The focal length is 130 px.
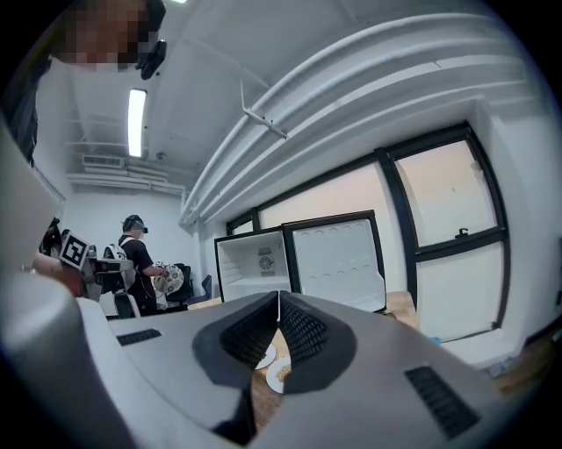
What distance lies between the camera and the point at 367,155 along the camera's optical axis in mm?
957

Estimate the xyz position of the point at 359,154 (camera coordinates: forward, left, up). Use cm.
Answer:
(95.8, -68.0, 62.5)

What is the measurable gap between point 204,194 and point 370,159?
7.011 feet

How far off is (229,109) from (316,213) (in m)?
1.956

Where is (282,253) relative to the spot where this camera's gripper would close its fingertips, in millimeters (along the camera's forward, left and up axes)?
(682, -18, -108)

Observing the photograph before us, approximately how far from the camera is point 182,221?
2.505 meters

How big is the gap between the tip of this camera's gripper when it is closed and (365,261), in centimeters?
53.6

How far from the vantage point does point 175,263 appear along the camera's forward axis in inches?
91.19

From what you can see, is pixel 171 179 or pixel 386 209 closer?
pixel 386 209

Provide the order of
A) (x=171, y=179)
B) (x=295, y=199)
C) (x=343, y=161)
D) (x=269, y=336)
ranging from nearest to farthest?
(x=269, y=336) < (x=343, y=161) < (x=295, y=199) < (x=171, y=179)

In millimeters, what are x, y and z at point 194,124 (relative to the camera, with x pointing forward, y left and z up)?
(1594, 1380, 1649)

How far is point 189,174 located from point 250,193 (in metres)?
2.183

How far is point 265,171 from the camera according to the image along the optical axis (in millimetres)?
1418

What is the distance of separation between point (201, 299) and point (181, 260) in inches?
39.27

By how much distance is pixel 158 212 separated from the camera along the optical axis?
7.395ft

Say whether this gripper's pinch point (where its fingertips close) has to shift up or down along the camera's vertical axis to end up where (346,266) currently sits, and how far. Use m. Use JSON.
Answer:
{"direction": "down", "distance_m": 0.106}

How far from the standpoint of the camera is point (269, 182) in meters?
1.369

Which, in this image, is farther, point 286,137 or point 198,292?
point 198,292

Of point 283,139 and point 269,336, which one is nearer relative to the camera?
point 269,336

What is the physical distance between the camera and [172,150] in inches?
76.27

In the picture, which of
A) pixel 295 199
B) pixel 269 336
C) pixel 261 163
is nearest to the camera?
pixel 269 336

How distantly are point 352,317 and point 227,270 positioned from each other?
75.3 cm

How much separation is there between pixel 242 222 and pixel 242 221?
0.049ft

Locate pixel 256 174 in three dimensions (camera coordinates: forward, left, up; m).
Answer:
(1.492, 0.278, 0.620)

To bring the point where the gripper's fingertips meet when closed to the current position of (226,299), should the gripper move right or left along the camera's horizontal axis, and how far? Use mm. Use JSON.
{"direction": "left", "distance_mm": 282}

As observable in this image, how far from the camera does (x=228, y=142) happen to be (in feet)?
3.026

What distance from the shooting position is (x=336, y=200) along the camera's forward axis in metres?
1.194
